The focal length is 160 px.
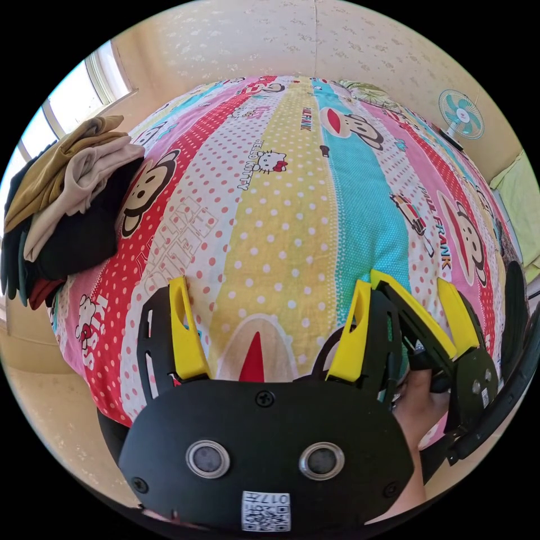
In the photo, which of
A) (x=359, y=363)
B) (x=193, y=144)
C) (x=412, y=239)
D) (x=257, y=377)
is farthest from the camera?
(x=193, y=144)

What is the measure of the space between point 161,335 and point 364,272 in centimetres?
15.6

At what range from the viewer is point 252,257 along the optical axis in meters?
0.13

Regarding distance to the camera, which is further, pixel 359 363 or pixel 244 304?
pixel 244 304

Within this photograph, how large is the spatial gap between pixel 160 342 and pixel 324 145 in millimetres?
297

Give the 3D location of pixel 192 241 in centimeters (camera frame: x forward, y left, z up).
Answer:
(13.8, 7.8, 3.4)

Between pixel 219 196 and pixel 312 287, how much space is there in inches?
5.23

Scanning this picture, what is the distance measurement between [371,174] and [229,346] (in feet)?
0.88

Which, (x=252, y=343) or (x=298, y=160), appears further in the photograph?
(x=298, y=160)

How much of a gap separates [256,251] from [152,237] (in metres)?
0.12

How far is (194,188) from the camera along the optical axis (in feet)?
0.52

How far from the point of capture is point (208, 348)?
0.356 feet

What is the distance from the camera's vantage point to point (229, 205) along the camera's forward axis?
14.7 cm

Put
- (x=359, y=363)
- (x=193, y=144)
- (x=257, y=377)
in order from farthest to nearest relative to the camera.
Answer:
(x=193, y=144) → (x=257, y=377) → (x=359, y=363)

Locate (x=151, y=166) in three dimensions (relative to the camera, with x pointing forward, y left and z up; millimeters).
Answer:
(196, 225, 203)

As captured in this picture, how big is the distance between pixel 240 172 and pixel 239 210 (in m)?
0.06

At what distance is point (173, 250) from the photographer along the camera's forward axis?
0.14 m

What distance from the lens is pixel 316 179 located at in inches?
6.23

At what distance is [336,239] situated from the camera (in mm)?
135

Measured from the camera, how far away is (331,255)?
0.429 ft

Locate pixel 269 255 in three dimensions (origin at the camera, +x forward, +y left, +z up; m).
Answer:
(0.131, 0.004, 0.018)

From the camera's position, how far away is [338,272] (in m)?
0.13

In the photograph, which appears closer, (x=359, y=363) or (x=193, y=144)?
(x=359, y=363)
